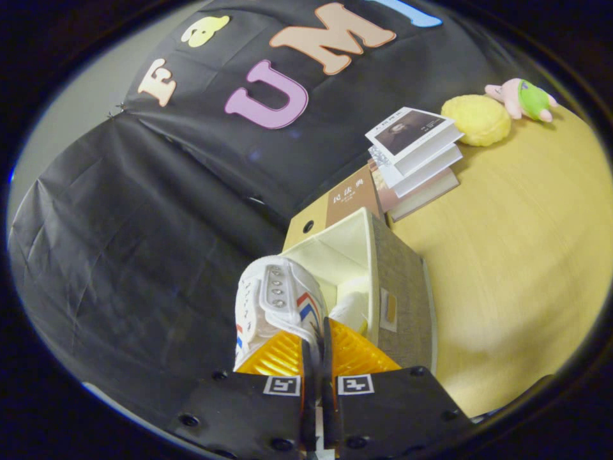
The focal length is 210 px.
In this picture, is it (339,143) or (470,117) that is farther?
(339,143)

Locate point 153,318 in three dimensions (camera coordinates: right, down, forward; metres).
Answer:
(-0.557, 0.351, 0.534)

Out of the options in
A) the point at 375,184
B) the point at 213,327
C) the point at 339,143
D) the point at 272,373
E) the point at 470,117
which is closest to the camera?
the point at 272,373

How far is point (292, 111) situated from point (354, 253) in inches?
29.77

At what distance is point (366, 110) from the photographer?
2.218ft

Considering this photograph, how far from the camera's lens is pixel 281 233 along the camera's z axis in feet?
3.584

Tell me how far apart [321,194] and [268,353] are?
3.238 feet

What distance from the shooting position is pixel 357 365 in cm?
8.2

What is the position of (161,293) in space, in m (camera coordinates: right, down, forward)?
(-0.545, 0.261, 0.611)

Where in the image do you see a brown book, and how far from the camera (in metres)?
(352, 201), 0.557 metres

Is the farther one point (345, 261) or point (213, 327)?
point (213, 327)

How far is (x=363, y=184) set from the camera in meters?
0.566

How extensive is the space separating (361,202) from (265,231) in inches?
25.31

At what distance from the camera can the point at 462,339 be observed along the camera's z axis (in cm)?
18.2

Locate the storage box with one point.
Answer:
(406, 300)

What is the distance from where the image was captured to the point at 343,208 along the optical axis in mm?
570

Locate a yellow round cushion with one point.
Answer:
[476, 119]

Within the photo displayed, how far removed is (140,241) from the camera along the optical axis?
2.100 ft

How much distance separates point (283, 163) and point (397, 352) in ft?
3.156

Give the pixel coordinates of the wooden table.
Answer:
[518,255]

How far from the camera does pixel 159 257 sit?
673mm

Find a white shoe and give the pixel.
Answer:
(278, 297)
